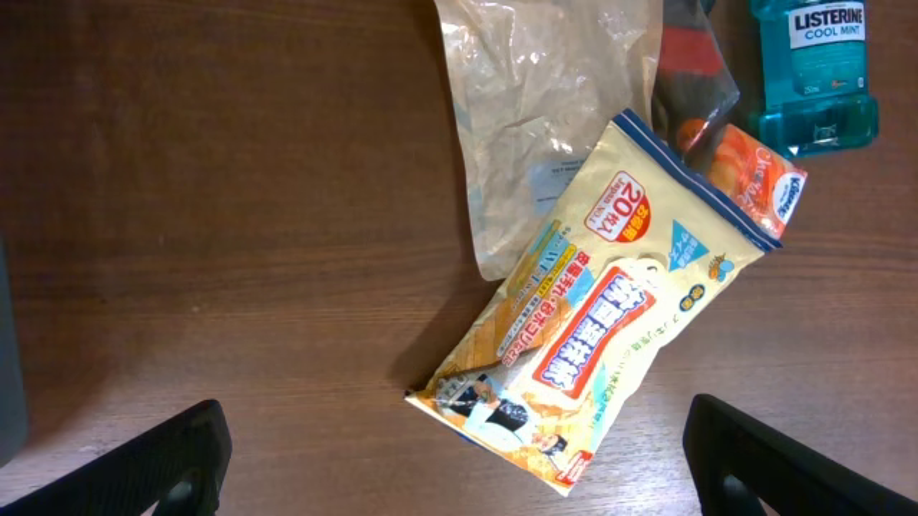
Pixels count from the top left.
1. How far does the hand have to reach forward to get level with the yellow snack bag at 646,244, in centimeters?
17.9 cm
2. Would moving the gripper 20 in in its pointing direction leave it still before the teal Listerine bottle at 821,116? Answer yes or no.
No
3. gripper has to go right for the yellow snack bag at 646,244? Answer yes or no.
Yes
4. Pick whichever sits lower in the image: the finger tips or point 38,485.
Point 38,485
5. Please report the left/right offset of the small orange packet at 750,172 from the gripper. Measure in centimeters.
Right: 19.6 cm
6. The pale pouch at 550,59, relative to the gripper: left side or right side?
Right
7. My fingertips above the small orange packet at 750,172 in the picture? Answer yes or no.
No
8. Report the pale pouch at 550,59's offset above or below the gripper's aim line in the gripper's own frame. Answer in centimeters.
Up: 5.7 cm
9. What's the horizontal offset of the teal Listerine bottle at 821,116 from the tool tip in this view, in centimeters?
Right: 24.3 cm
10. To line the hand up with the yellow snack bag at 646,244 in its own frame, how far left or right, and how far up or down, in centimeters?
Right: 11.0 cm and down: 4.1 cm
